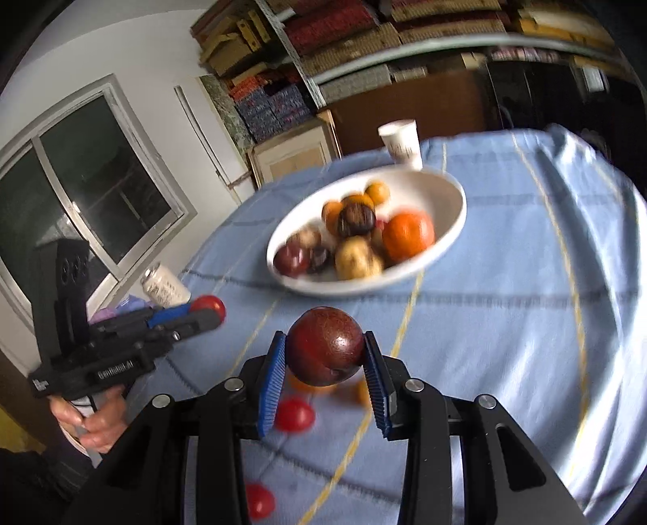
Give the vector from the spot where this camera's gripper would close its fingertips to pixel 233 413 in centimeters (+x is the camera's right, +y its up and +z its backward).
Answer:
(-3.0, -0.7, 6.3)

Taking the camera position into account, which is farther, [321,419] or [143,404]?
[143,404]

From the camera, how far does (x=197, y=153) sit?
126.9cm

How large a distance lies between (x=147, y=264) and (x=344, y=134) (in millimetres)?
1288

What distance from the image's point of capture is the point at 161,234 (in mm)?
1222

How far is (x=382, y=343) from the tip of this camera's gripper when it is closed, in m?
0.084

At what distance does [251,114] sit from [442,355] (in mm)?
1804

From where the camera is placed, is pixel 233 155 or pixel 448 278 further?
pixel 233 155

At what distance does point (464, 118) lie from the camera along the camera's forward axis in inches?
34.10

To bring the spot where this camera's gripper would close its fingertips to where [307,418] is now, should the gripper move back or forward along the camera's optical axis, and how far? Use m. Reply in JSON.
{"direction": "forward", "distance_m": 0.027}

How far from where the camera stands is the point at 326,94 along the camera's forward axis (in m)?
1.116

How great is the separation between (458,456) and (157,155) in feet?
5.384

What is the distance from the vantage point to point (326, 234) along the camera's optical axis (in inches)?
13.82

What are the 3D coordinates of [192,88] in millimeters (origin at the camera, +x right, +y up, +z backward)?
(-857, 1207, -1087)

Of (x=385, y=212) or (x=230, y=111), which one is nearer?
(x=385, y=212)

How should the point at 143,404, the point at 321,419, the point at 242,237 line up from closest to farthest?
1. the point at 321,419
2. the point at 143,404
3. the point at 242,237

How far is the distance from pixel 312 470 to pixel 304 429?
3.4 centimetres

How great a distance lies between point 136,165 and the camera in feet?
3.397

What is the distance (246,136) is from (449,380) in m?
1.851

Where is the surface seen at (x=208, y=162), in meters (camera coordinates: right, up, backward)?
(-0.740, 0.715, -1.336)

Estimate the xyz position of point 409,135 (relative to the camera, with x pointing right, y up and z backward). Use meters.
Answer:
(0.148, 0.246, -0.369)

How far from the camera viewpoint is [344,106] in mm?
1098

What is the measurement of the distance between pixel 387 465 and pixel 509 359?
112mm

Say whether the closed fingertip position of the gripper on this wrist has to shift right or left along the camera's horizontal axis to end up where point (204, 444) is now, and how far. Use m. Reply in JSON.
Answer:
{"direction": "left", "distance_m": 0.034}

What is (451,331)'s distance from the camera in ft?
0.577

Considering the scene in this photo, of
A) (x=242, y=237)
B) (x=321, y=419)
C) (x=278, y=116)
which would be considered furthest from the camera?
(x=278, y=116)

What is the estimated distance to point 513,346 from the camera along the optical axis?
0.140 meters
